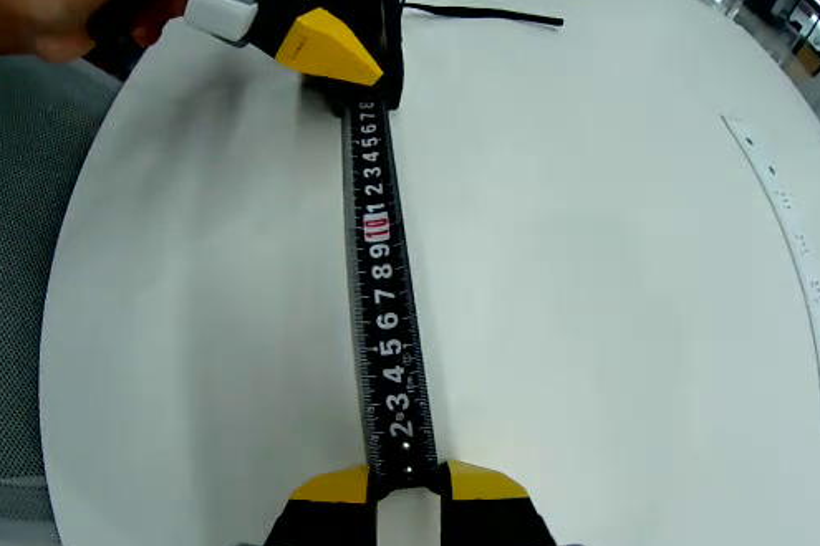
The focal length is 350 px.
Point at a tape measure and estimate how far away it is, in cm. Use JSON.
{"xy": [391, 374], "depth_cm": 11.9}
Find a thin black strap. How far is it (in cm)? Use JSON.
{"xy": [424, 7], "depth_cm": 20.6}
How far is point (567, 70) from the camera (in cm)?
19.0
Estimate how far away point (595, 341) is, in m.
0.136
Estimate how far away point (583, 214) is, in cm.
15.4
